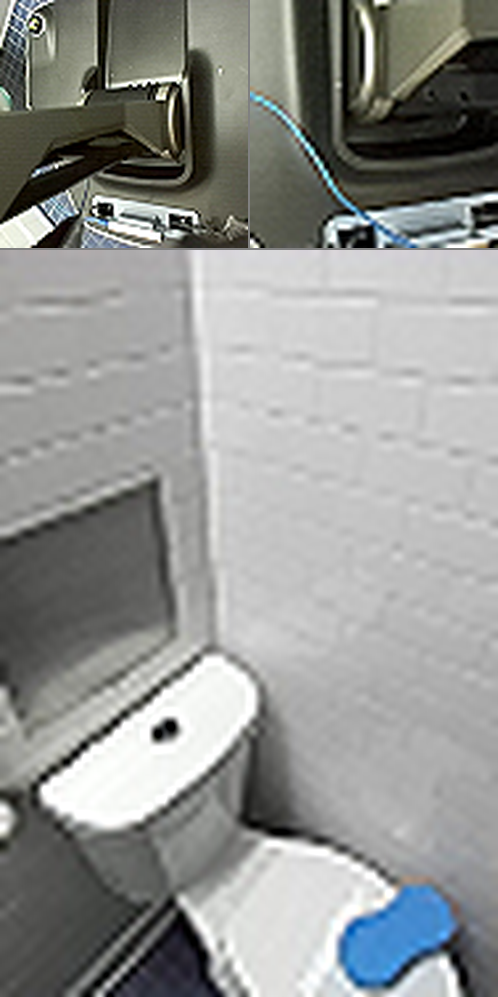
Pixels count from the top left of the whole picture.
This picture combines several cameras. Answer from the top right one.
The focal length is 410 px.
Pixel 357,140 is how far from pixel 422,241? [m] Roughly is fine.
About 0.12 m.
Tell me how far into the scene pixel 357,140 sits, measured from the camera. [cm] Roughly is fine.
About 45 cm.
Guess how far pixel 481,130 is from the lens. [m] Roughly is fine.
About 0.49 m.
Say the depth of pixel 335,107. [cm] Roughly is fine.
About 37 cm.
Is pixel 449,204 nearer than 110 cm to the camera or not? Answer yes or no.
Yes.
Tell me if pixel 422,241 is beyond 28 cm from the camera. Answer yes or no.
Yes.
